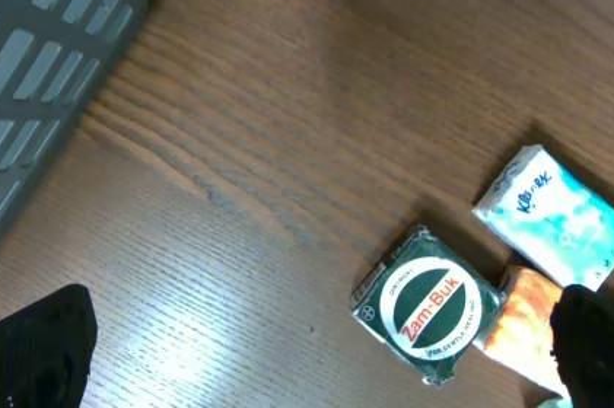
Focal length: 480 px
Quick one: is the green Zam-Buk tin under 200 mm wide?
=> yes
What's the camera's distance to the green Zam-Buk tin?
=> 260 mm
